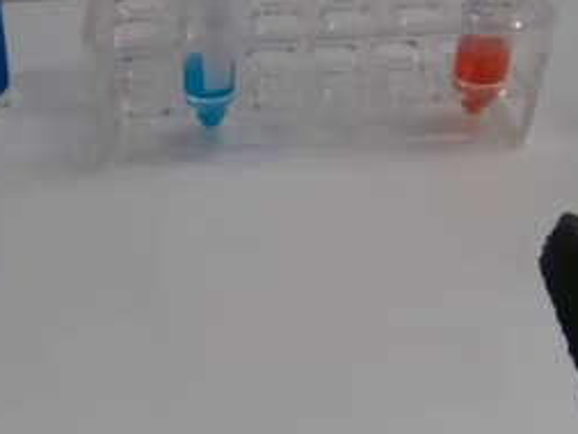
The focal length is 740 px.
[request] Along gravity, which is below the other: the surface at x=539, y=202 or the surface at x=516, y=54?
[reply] the surface at x=539, y=202
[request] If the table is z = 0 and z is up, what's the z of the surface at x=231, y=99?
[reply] about 3.1 centimeters
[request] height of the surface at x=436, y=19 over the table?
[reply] about 6.0 centimeters
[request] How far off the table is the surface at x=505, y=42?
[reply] about 5.6 centimeters
